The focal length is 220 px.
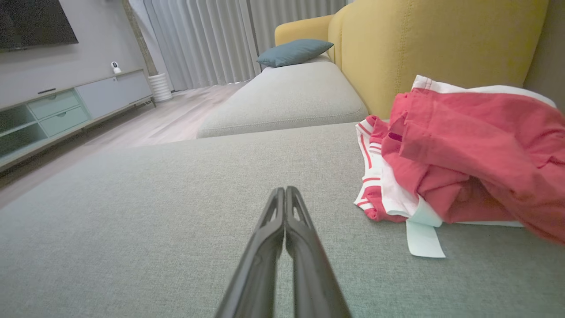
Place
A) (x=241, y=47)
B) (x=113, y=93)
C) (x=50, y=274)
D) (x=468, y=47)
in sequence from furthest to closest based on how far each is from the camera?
(x=241, y=47)
(x=113, y=93)
(x=468, y=47)
(x=50, y=274)

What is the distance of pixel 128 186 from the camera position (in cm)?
33.6

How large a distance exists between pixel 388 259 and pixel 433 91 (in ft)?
0.63

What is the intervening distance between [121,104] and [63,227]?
8.951 feet

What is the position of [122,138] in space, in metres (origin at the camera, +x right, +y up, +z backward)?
(-1.426, 0.338, -1.909)

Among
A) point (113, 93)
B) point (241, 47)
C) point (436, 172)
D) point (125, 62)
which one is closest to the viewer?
point (436, 172)

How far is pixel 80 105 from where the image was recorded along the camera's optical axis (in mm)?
1942

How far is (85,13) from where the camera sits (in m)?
2.31

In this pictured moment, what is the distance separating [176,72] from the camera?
3.73 m

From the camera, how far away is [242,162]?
1.099ft

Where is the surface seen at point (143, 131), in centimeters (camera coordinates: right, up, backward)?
(-129.3, 42.2, -199.9)

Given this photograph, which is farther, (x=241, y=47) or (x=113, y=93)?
(x=241, y=47)

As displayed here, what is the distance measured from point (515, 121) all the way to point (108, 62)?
363.2 centimetres

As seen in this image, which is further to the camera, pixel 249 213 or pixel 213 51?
pixel 213 51

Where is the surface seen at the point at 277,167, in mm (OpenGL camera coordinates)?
(-7, 13, -304)

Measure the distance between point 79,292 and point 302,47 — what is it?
1.76 meters

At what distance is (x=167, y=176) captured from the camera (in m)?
0.34

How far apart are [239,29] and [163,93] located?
1.49 metres

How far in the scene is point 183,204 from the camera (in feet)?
0.89

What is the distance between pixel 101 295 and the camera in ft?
0.63

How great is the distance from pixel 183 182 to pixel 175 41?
13.648ft

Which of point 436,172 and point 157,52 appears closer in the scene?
point 436,172

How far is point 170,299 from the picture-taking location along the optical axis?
0.586ft
